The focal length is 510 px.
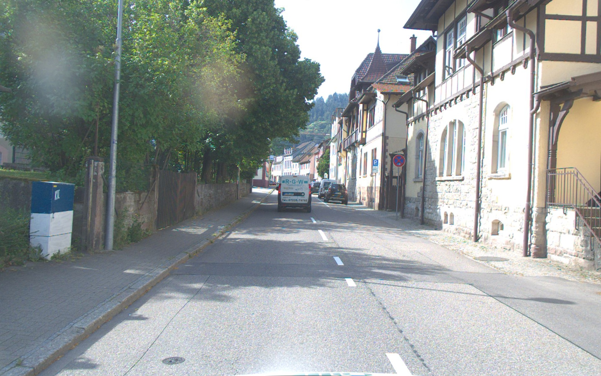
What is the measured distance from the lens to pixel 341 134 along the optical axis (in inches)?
2364

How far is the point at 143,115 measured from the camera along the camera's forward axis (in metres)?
9.71

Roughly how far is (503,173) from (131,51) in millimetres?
10069

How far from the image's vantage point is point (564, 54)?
11.9 metres

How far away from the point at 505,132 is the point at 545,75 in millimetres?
2889

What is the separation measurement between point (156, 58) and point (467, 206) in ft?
36.3

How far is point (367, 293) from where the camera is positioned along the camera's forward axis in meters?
7.08

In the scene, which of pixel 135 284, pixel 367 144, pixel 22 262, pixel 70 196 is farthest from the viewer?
pixel 367 144

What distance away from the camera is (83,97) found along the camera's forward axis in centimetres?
921

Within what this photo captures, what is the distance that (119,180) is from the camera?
10606mm

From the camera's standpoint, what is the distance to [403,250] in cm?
1187

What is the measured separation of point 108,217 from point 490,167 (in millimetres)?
10579

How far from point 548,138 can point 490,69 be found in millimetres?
3711

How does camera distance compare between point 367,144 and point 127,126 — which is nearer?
point 127,126

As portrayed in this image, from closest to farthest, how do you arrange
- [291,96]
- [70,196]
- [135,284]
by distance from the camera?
[135,284], [70,196], [291,96]

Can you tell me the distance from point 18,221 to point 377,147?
28875 mm

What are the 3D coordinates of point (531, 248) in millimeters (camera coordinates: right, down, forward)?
(5419, 1437, 12098)

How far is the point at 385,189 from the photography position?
1316 inches

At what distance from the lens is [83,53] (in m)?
8.91

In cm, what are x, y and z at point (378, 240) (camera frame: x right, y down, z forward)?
(201, 145, 1390)

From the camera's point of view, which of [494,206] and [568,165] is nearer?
[568,165]

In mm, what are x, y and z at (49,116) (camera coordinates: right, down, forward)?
(-5297, -1355, 10454)

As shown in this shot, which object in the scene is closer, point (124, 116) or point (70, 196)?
point (70, 196)
